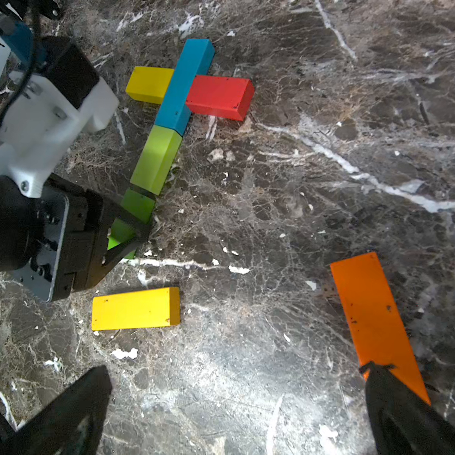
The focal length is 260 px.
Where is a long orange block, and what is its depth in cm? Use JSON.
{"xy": [379, 335], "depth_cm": 15.2}
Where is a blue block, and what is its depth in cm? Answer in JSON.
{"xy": [195, 62], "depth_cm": 25.1}
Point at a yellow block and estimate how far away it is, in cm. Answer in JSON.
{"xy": [144, 308], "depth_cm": 22.1}
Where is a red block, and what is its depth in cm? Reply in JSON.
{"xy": [220, 97], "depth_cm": 23.1}
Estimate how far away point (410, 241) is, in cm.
16.6
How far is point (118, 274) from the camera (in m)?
0.26
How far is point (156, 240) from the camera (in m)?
0.25
